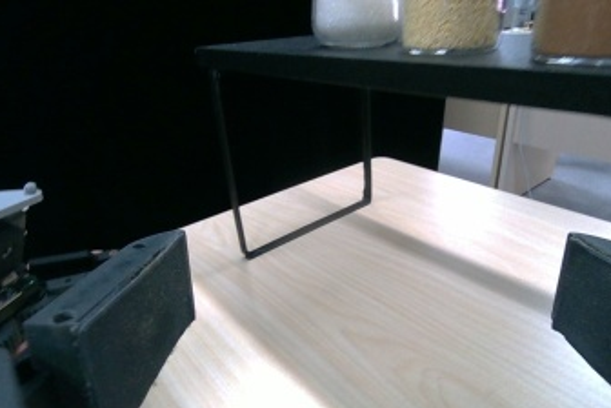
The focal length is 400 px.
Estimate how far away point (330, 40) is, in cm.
27.9
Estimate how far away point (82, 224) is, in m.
1.169
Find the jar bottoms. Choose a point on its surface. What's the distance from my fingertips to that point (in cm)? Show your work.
Where the fingertips would meet: pixel (365, 242), depth ~ 11.2 cm
Jar bottoms: pixel (453, 24), depth ~ 20.8 cm
Forward = object depth - fingertip depth = 20.8 - 11.2 = 9.6 cm
Right of the fingertips ~ 5.4 cm
Down from the fingertips ~ -10.9 cm
Total distance = sqrt(forward**2 + right**2 + down**2) = sqrt(9.6**2 + 5.4**2 + (-10.9)**2) = 15.5 cm
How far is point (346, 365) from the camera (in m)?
0.306
